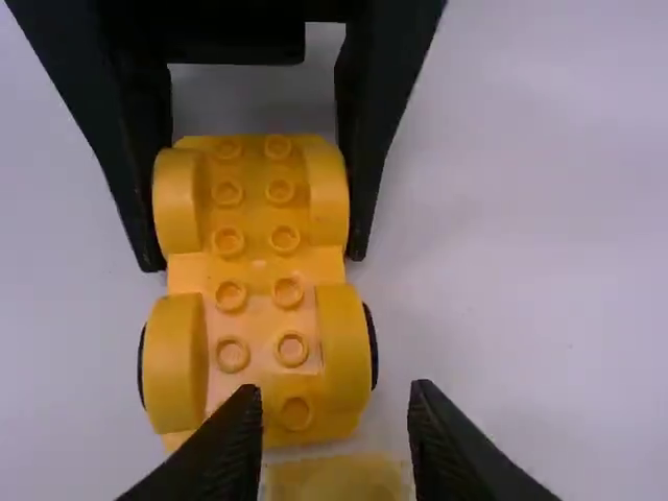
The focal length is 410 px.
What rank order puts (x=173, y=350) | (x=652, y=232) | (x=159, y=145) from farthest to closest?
(x=652, y=232) > (x=159, y=145) > (x=173, y=350)

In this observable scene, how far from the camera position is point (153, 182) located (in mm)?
115

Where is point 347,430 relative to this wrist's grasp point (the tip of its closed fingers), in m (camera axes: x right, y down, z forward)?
(0.003, 0.014, 0.018)

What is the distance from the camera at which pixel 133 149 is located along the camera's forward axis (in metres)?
0.11

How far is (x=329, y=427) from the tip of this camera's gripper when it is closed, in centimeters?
2.0

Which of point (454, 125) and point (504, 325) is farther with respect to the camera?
point (454, 125)

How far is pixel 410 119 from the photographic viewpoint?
0.17 metres

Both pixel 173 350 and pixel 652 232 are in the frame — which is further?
pixel 652 232

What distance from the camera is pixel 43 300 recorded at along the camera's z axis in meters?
0.14

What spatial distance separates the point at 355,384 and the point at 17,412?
4.08 inches

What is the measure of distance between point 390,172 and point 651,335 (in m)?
0.11

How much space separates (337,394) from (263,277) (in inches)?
1.56

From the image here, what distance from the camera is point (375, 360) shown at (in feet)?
0.37

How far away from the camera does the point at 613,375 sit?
0.463 feet

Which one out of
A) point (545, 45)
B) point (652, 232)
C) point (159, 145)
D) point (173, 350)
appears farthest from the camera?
point (545, 45)

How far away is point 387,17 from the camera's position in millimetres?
98

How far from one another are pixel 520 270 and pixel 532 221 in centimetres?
2.2

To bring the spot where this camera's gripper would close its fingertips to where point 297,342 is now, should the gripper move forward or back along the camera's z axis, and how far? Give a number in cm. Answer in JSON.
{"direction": "forward", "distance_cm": 1.9}

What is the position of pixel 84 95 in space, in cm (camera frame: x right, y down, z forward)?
(-6.1, -3.9, 9.8)

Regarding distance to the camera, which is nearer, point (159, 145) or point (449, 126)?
point (159, 145)

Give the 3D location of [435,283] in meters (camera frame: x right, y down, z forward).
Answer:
(0.036, 0.010, 0.148)

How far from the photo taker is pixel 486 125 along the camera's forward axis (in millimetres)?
176

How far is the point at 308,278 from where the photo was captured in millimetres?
123

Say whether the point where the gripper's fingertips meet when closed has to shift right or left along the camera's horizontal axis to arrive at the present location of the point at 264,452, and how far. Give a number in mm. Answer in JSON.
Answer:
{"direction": "left", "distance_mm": 21}

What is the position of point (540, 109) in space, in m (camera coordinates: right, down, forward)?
(0.092, -0.065, 0.182)

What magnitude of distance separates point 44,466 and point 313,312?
0.09 metres
